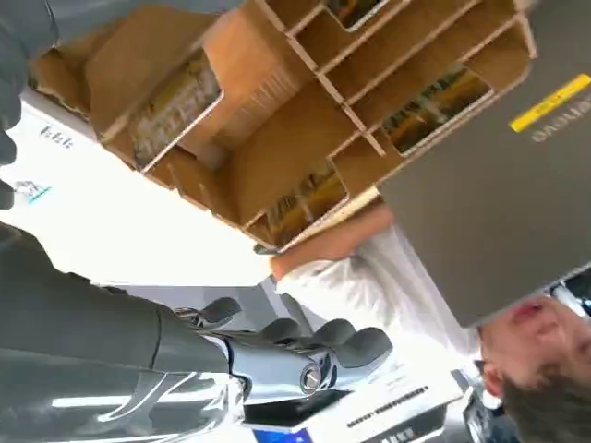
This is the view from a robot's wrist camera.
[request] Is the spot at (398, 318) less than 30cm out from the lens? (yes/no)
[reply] No.
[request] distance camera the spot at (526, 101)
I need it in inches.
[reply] Approximately 16.3in.
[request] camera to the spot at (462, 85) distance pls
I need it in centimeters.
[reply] Approximately 21.9cm.
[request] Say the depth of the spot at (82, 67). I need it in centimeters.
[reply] Approximately 23.0cm.
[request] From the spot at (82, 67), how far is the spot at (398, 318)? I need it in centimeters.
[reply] Approximately 58.9cm.
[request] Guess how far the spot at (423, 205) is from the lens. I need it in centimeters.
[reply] Approximately 44.1cm.
